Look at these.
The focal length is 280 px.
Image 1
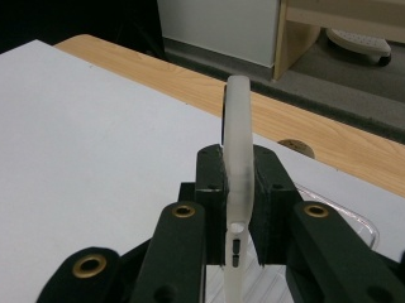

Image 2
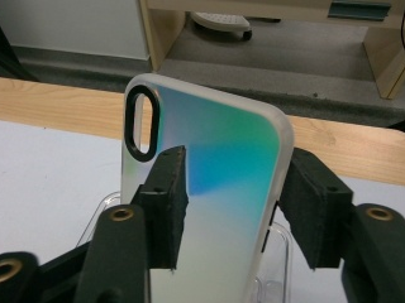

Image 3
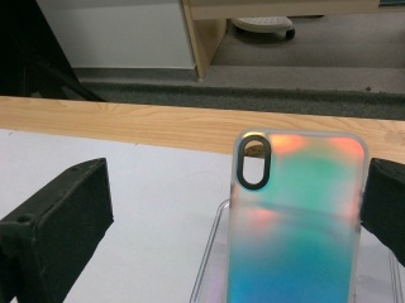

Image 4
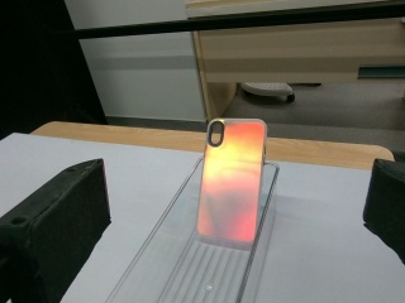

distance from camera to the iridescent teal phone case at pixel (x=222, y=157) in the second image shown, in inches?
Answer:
Roughly 3.9 inches.
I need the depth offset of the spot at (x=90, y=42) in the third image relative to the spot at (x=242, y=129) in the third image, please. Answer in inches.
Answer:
Around 46.4 inches, I think.
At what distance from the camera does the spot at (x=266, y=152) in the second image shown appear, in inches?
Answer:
Close to 3.5 inches.
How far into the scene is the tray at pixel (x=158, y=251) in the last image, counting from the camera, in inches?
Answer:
It's about 10.8 inches away.
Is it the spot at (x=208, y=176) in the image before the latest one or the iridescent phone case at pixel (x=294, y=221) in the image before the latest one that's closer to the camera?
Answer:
The nearer one is the iridescent phone case at pixel (x=294, y=221) in the image before the latest one.
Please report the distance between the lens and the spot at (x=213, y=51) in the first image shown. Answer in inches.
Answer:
It's 64.8 inches away.
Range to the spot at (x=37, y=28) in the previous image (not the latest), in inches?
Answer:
I'd estimate 49.0 inches.
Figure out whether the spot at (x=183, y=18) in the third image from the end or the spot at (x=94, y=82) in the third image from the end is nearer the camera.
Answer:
The spot at (x=94, y=82) in the third image from the end sits closer.
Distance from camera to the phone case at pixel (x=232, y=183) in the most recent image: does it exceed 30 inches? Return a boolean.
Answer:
false
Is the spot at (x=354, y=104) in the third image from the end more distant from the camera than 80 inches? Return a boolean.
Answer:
false
